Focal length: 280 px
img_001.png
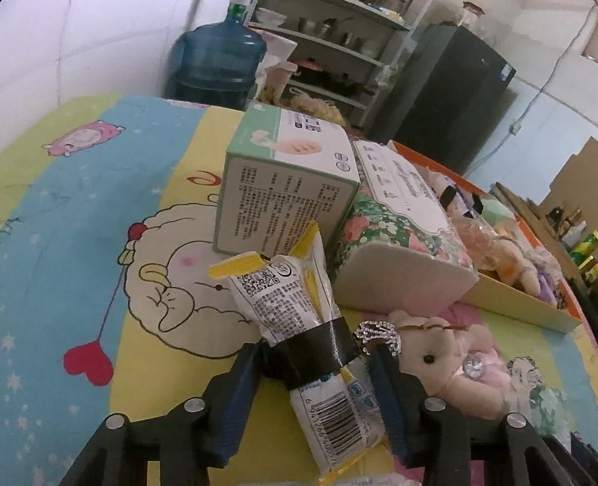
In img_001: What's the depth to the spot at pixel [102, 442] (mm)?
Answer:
about 46 millimeters
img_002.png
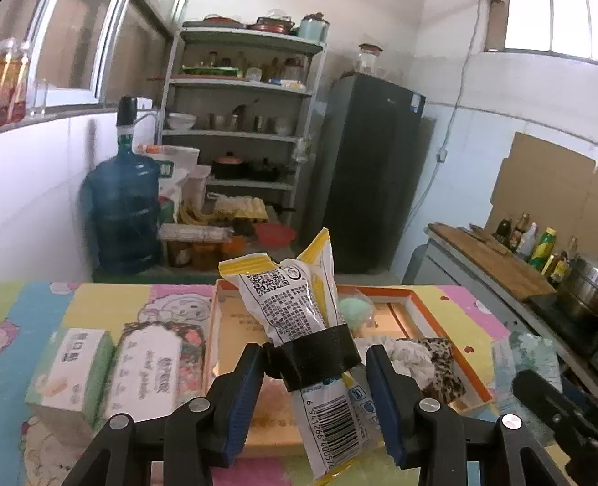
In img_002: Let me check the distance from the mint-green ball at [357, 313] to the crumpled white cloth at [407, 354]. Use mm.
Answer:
about 89 millimeters
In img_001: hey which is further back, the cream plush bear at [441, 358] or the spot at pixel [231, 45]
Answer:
the spot at pixel [231, 45]
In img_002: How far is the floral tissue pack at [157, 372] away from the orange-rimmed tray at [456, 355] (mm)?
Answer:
about 332 millimeters
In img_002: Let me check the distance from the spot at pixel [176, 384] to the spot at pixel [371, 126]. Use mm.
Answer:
about 1850 millimeters
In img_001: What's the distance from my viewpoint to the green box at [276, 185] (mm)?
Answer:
about 134 millimeters
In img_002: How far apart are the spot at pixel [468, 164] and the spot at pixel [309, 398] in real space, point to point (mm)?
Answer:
about 1903 millimeters
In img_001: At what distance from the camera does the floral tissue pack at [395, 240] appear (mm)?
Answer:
about 128 millimeters
